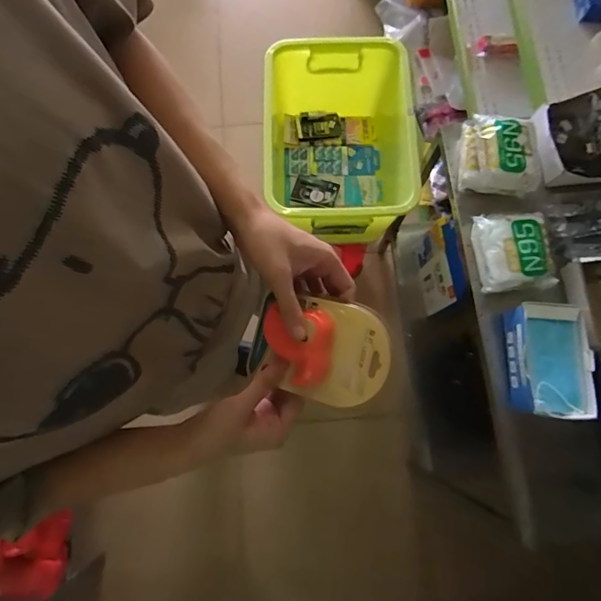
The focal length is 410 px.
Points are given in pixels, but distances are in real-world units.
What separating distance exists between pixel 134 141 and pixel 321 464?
1.389 meters

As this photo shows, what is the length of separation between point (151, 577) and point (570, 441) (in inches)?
54.03

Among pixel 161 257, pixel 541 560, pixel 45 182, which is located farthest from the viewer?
pixel 541 560

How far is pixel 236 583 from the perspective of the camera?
1.382 m

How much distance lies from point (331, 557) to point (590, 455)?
90.3 centimetres

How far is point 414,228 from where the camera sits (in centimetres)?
141.1

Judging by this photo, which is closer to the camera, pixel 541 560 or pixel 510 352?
pixel 510 352

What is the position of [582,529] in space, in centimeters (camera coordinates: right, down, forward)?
(50.3, 40.8, 76.2)

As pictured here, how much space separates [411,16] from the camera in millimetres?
1675

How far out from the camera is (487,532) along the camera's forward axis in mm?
1353

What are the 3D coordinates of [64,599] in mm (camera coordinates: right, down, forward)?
(-824, 1038, 1448)

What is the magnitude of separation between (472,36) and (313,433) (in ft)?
4.708

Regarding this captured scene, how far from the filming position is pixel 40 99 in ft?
0.693

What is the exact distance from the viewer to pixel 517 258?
29.26 inches

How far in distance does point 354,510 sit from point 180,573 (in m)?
0.627

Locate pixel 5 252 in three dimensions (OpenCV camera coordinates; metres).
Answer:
(-0.158, -0.026, 0.217)

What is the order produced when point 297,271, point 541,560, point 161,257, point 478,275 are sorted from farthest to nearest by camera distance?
point 541,560, point 478,275, point 297,271, point 161,257

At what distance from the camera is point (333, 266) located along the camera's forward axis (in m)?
0.433

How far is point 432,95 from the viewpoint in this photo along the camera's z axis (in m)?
1.620

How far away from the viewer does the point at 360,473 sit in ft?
4.768

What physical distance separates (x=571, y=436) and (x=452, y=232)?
1.812ft

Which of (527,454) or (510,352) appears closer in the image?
(510,352)

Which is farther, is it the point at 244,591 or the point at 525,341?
the point at 244,591
